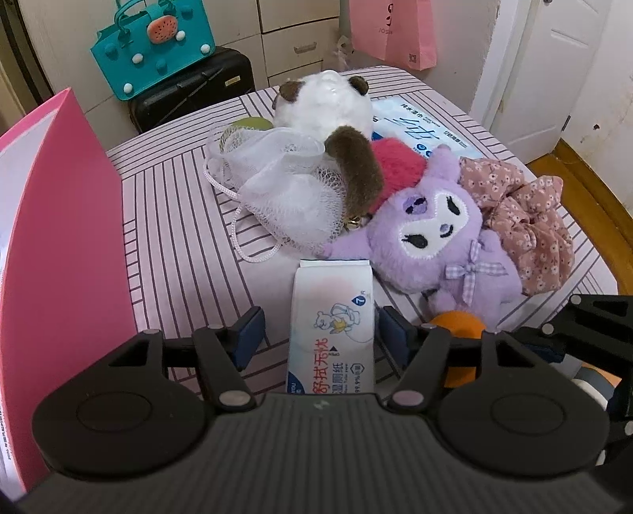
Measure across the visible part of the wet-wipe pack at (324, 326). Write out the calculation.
Physical size ≈ 3.9 cm
Edge pixels: (291, 326), (373, 326)
Size in the image = 373 − 291 = 82 px
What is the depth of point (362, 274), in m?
0.150
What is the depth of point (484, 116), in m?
0.726
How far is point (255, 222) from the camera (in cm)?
19.7
